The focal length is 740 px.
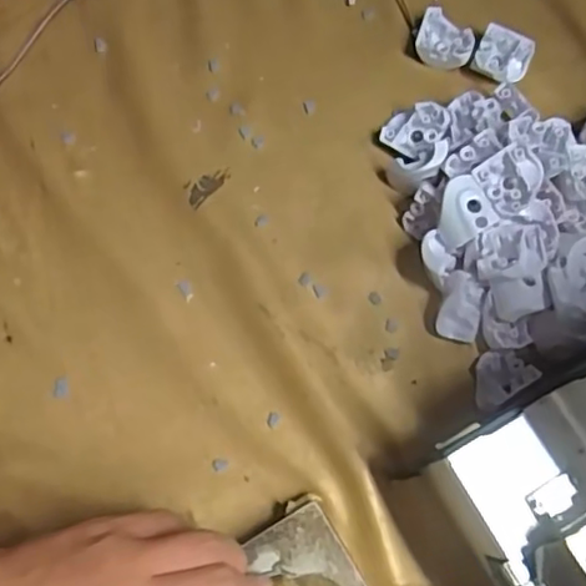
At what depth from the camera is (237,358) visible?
0.39 m

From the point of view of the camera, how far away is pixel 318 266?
1.333ft

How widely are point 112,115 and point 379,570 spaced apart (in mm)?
293

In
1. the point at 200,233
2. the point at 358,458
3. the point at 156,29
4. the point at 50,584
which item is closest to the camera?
the point at 50,584

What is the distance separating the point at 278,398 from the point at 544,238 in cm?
16.2

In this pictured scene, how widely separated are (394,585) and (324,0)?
13.55 inches

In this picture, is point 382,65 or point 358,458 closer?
point 358,458

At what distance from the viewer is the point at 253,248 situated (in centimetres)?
40.7

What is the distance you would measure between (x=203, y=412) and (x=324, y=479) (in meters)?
0.07

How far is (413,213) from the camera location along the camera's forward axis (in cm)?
40.5

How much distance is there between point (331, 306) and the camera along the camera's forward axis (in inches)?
15.79

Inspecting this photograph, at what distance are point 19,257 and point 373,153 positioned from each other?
20.8 centimetres

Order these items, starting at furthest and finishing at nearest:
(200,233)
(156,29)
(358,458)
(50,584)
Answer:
(156,29) > (200,233) > (358,458) > (50,584)

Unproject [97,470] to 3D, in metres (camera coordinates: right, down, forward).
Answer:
(-0.099, 0.090, 0.376)

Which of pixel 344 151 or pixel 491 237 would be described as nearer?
pixel 491 237

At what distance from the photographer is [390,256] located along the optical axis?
41.0 cm

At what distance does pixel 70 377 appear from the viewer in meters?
0.39

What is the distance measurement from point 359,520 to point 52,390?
170mm

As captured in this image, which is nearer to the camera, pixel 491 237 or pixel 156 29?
pixel 491 237

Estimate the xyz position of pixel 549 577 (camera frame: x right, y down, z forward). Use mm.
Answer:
(99, 110, 280)

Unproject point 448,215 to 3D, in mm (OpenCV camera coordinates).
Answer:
(81, -40, 380)

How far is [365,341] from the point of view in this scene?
0.40 meters

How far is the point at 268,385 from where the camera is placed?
15.00 inches
